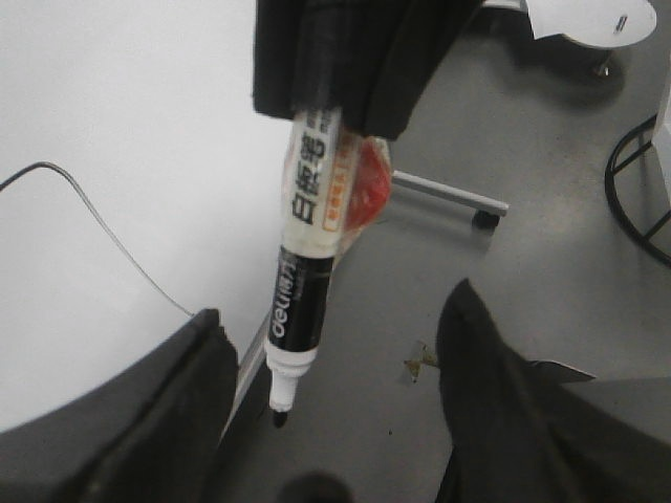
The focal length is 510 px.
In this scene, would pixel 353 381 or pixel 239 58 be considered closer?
pixel 239 58

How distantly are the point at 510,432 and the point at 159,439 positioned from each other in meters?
0.055

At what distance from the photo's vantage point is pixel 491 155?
4.472 feet

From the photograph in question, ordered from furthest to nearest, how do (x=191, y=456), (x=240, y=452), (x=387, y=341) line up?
1. (x=387, y=341)
2. (x=240, y=452)
3. (x=191, y=456)

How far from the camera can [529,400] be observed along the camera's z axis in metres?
0.081

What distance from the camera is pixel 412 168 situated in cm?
136.7

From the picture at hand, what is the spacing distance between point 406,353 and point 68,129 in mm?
913

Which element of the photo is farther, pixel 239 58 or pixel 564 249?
pixel 564 249

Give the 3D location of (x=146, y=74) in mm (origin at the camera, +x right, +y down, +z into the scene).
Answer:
(-126, -102, 344)

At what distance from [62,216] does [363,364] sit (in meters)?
0.867

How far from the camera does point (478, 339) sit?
0.100 metres

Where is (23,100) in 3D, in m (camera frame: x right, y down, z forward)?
(-0.179, -0.073, 0.296)

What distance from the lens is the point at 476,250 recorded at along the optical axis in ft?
4.003

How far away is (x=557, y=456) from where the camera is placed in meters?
0.070

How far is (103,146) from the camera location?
32.7cm

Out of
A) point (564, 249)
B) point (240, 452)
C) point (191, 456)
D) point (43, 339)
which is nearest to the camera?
point (191, 456)

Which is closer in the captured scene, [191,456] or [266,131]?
[191,456]

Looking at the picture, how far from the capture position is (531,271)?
3.878 ft

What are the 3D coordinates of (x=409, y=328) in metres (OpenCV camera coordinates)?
(0.161, 0.221, 1.133)

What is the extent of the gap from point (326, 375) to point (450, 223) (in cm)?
47.5

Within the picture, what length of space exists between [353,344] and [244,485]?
0.345 metres

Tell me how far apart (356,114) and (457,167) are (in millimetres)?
1303

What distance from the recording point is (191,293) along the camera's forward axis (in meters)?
0.373
